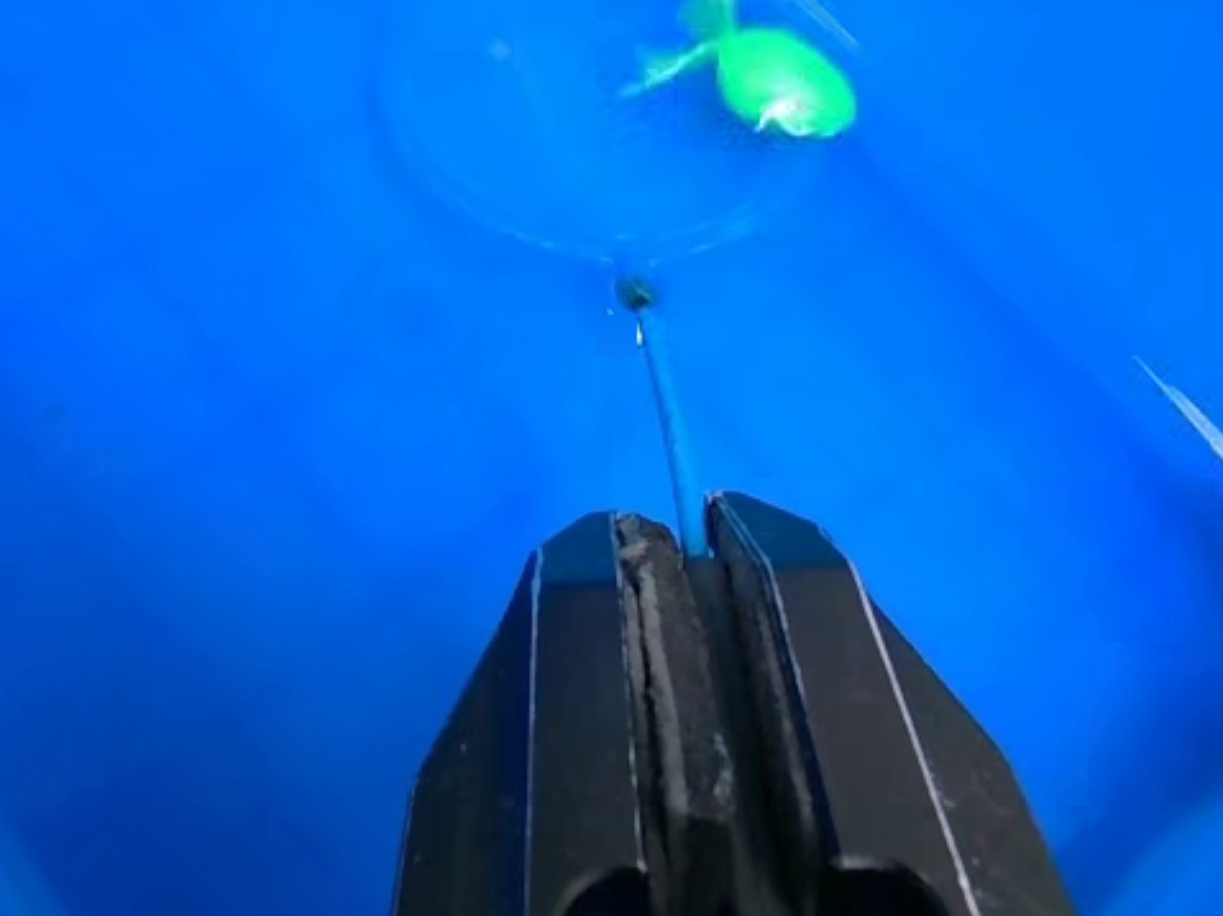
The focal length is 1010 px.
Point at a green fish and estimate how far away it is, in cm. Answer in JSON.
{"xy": [776, 80], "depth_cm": 16.2}
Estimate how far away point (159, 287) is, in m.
0.149
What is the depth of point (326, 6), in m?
0.167
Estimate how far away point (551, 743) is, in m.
0.061
